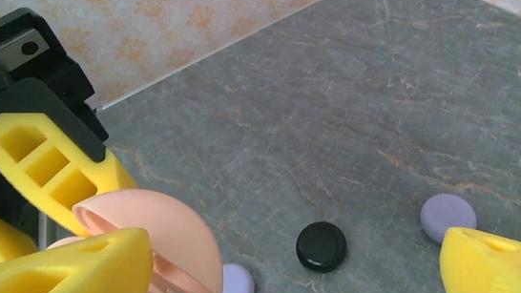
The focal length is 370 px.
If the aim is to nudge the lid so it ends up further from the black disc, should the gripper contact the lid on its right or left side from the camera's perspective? right
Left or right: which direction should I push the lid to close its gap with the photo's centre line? right
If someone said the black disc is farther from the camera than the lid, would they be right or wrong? right
